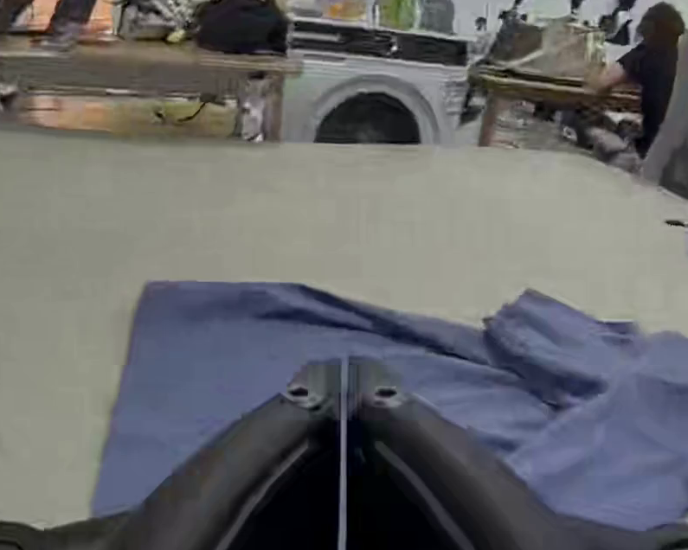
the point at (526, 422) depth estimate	39cm.
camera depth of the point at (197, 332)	44cm.
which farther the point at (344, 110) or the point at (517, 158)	The point at (344, 110).
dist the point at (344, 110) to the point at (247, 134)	30cm.
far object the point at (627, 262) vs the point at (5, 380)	The point at (627, 262).
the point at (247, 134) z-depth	143cm.
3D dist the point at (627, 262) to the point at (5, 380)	80cm.
